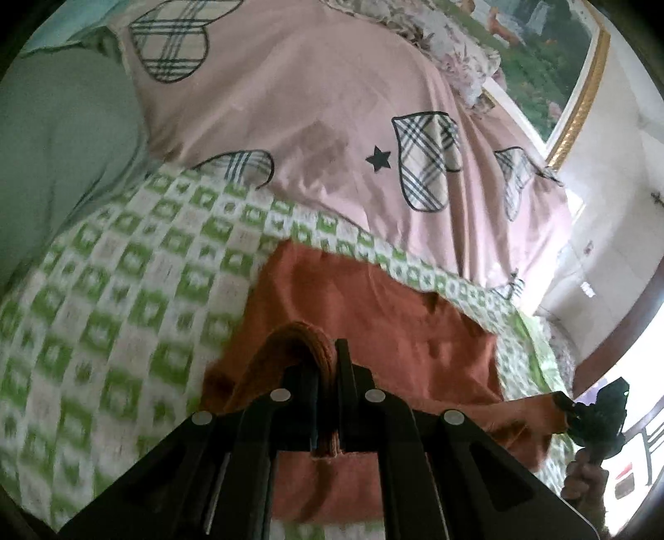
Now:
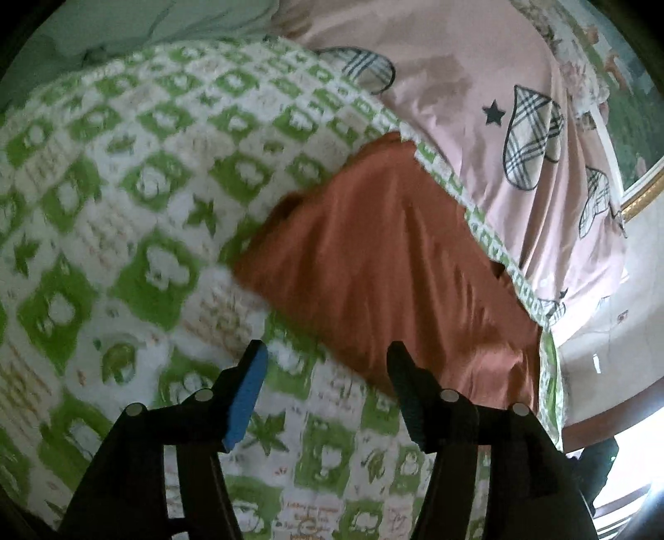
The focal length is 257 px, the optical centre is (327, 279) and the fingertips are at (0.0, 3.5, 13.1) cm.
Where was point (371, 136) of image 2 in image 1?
[266, 249]
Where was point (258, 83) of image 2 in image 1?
[152, 252]
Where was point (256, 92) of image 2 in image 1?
[153, 266]
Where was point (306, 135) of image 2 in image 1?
[207, 291]
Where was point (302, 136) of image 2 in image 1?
[204, 293]
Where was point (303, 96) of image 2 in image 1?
[193, 244]
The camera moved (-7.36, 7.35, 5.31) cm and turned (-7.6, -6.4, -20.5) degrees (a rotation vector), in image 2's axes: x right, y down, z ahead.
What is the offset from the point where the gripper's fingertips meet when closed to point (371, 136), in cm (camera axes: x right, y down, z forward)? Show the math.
Same point in image 1: (266, 249)
Lens distortion: too large to triangulate
Depth: about 28.2 cm
Right of the camera: about 5.5 cm
Down from the camera: about -17.7 cm
From the fingertips = (right, down, depth) - fingertips = (5.5, -17.7, 28.2) - (0.0, 3.5, 13.1) = (5.5, -21.2, 15.1) cm
Is that point where the fingertips would close? no
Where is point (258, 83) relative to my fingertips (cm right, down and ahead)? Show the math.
Same point in image 1: (152, 252)
Lens distortion: too large to triangulate
Depth: about 20.2 cm
Right of the camera: about -7.1 cm
Down from the camera: about -20.2 cm
From the fingertips = (right, down, depth) - fingertips = (-7.1, -20.2, 20.2) - (0.0, 3.5, 13.1) = (-7.1, -23.7, 7.1) cm
Is that point where the fingertips would close? no
